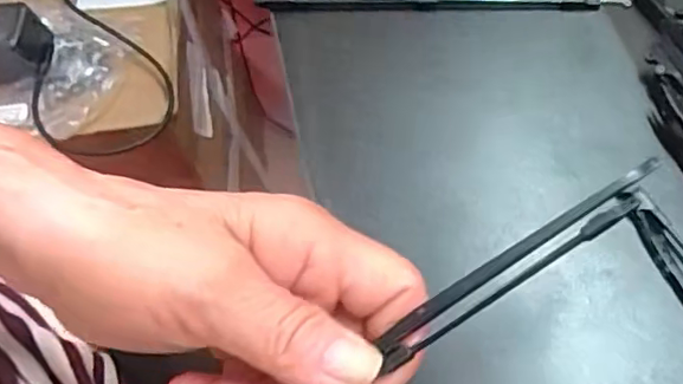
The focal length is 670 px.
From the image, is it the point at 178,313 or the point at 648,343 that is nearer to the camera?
the point at 178,313

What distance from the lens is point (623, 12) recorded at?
1.093 ft

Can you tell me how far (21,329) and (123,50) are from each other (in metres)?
0.413

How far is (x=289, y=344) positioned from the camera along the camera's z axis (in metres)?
0.207

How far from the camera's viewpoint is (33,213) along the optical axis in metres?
0.224

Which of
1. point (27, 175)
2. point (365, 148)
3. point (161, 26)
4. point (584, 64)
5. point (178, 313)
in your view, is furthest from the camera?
point (161, 26)

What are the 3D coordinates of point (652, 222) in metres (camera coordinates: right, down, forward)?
(0.133, 0.014, 0.268)

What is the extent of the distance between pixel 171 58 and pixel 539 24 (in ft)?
1.461

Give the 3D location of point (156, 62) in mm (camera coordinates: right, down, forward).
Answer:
(-170, -126, 692)

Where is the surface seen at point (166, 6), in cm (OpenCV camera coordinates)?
(-17.0, -19.0, 72.8)

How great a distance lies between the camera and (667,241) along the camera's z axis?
0.266m

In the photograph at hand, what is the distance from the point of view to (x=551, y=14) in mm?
336

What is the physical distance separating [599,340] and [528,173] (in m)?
0.125

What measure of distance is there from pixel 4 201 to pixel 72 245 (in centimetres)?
3.1

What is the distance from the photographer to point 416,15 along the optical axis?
344mm

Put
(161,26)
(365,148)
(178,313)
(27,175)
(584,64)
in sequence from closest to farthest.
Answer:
(178,313) → (27,175) → (584,64) → (365,148) → (161,26)

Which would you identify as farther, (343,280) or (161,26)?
(161,26)

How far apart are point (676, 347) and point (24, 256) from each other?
0.230 meters

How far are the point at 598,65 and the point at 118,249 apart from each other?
236 mm

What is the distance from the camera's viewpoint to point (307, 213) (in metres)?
0.220

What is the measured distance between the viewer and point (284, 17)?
35.4cm

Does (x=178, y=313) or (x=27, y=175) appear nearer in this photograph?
(x=178, y=313)

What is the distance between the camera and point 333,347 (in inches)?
8.24
